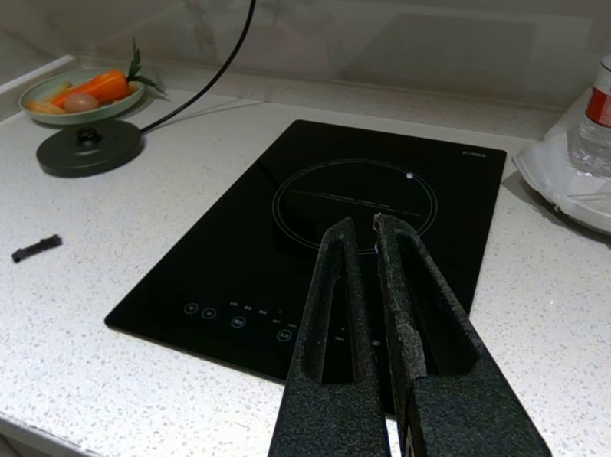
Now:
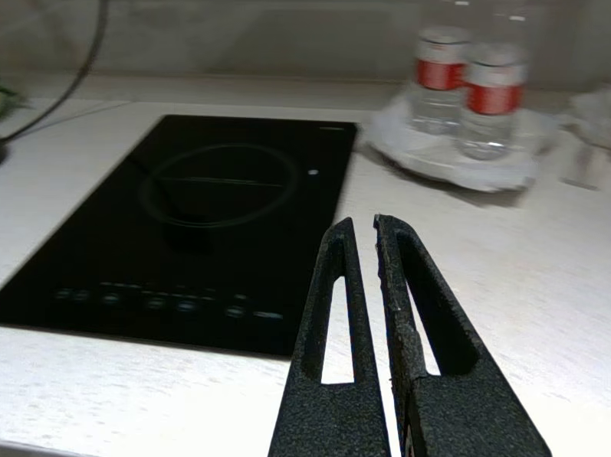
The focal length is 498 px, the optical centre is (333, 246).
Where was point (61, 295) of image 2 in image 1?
[189, 310]
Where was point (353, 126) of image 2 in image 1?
[502, 155]
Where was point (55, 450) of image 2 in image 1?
out of view
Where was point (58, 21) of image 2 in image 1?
[204, 15]
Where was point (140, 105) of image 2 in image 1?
[273, 106]
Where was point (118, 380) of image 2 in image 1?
[242, 419]
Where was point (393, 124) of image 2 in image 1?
[553, 160]
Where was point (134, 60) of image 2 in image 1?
[272, 60]
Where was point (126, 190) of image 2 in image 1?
[256, 199]
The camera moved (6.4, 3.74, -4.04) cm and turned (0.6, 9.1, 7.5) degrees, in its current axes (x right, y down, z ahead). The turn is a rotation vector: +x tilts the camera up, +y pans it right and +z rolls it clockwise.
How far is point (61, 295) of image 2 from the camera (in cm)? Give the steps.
Match in image 1: (189, 310)
Lens distortion: small
Without the rotation = (189, 310) rotated by (-0.6, -9.1, -7.5) degrees = (109, 344)
Disparity in y = 344 - 295 = 49 px
Pixels from centre = 344 - 246 = 98 px
Depth = (focal length · move down - pixels from centre · move ahead) / disparity = (498 · 3.74 - 98 · (-4.04)) / 49 = (1862.52 - (-395.92)) / 49 = 2258.44 / 49 = 46.1 cm
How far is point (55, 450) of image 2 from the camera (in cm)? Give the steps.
Match in image 1: out of view, so can't triangulate
Depth by eye ≈ 35.0 cm
